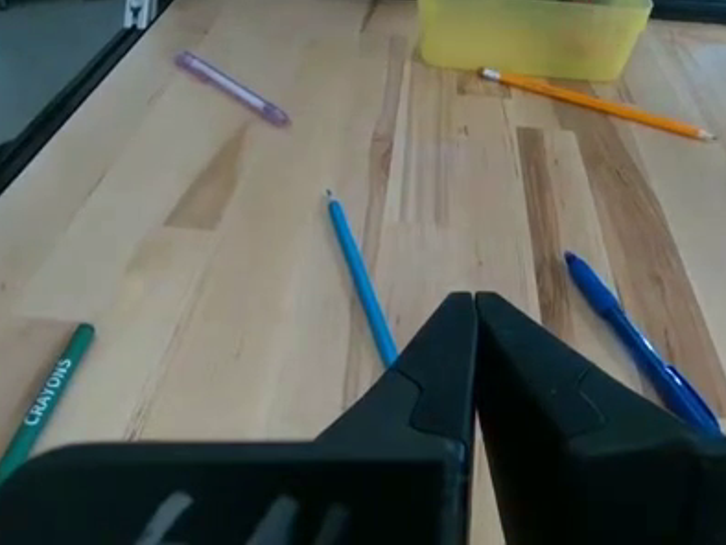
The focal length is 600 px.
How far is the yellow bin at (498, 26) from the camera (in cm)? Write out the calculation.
Physical size ~ 17.7 cm
Edges: (419, 1), (646, 22)
Size in pixels = sqrt((646 - 419)**2 + (22 - 1)**2) = 228 px
Distance = focal length * physical size / size in pixels = 600 * 17.7 / 228 = 46.6 cm
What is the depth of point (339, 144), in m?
0.407
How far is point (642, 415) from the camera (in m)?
0.063
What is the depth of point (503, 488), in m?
0.082
